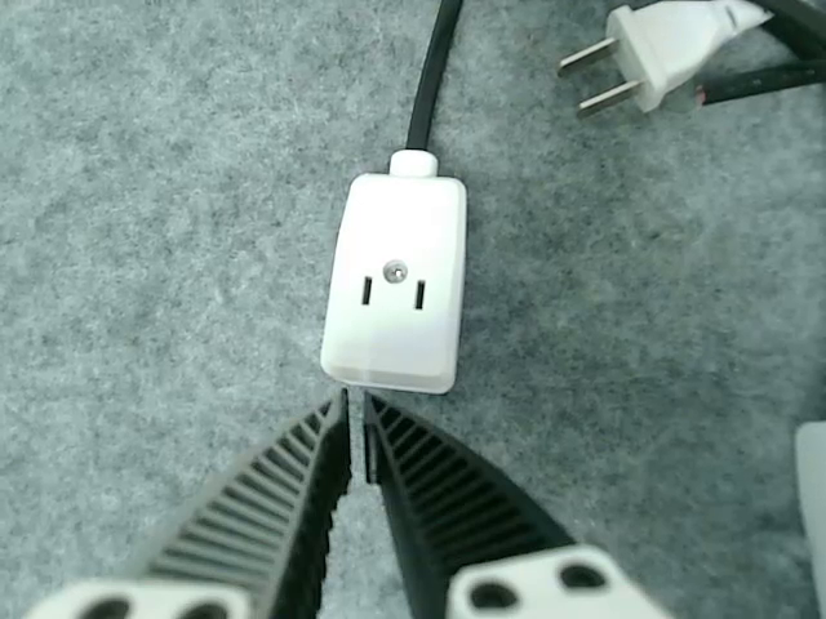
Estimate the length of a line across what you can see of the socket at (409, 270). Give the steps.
Actual size ≈ 3.0 cm
Opposite edges: (334, 262), (464, 276)
Size in pixels = √((464 − 334)² + (276 − 262)²) = 131 px
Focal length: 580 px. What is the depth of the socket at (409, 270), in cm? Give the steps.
Distance = focal length × actual size ÷ size in pixels = 580 × 3.0 ÷ 131 = 13.3 cm
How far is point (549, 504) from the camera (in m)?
0.14
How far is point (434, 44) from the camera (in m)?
0.15
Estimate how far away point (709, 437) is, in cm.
13.9
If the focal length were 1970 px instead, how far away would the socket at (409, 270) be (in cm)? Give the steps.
Distance = focal length × actual size ÷ size in pixels = 1970 × 3.0 ÷ 131 = 45.1 cm
